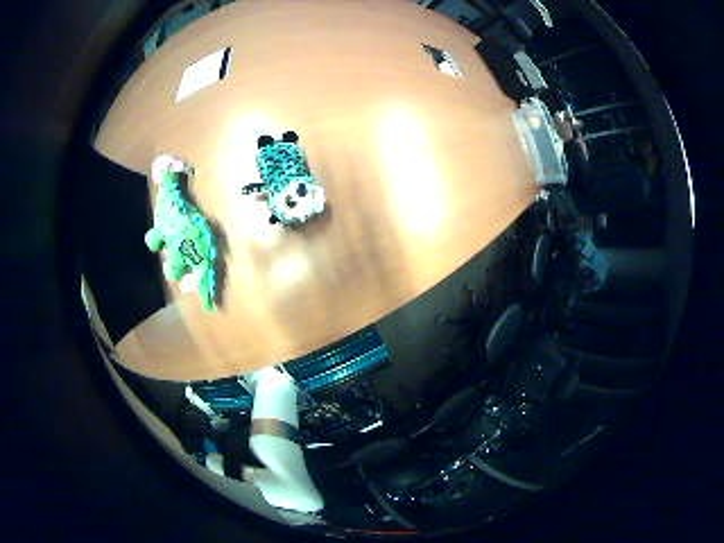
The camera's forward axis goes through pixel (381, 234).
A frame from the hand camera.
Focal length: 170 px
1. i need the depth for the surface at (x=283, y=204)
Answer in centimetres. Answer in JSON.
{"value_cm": 20.3}
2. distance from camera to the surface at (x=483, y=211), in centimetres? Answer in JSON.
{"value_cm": 47.8}
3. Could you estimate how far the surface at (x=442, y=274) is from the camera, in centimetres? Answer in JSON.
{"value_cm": 40.4}
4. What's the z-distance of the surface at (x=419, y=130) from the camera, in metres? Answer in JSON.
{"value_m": 0.379}
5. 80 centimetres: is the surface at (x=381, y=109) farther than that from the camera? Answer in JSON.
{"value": false}
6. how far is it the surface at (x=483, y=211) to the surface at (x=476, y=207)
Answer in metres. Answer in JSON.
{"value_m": 0.038}
